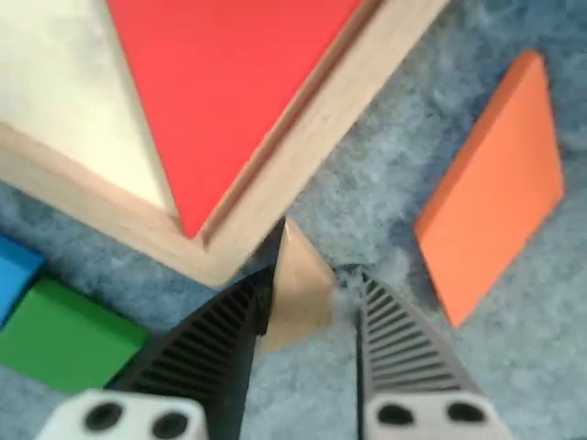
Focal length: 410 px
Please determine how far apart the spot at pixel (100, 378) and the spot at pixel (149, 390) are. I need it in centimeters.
Around 6.2 cm.

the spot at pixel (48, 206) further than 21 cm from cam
no

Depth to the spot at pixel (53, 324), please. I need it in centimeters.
Approximately 12.0 cm.

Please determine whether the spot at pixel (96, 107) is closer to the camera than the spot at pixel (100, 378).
yes

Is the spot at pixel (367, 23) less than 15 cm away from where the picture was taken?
yes

